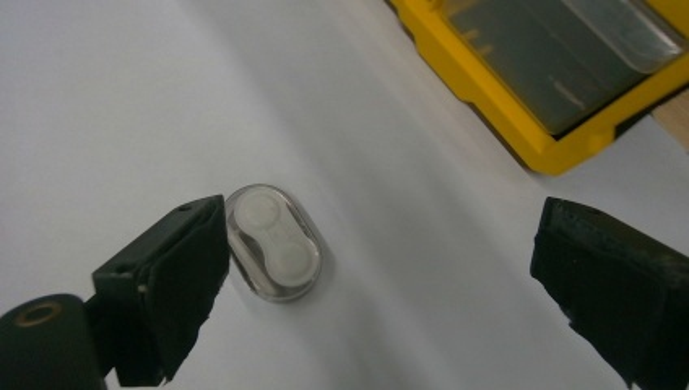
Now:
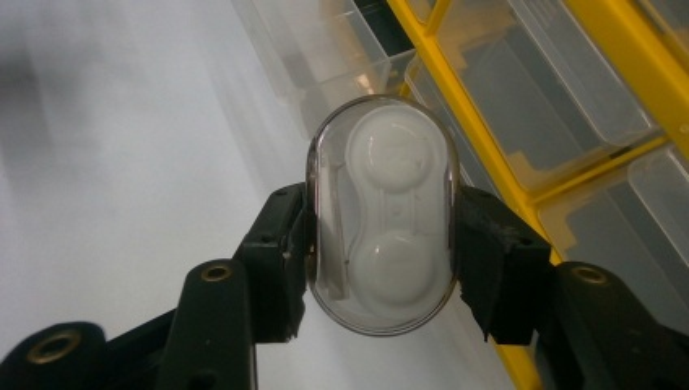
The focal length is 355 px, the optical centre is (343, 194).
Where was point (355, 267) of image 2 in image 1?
moved
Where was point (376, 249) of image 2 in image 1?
moved
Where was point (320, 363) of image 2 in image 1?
[291, 168]
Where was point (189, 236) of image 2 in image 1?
[95, 49]
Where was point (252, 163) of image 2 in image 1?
out of view
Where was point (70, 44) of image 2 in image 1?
out of view
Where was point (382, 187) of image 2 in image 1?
moved
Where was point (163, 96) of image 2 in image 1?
out of view
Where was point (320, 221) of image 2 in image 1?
moved
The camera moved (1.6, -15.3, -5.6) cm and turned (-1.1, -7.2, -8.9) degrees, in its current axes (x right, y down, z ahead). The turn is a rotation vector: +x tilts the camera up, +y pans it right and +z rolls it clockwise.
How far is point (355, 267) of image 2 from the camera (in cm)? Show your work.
Match in image 1: it moved, so can't triangulate
Depth ≈ 8.2 cm
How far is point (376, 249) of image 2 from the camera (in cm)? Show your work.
Match in image 1: it moved, so can't triangulate
Depth ≈ 8.2 cm
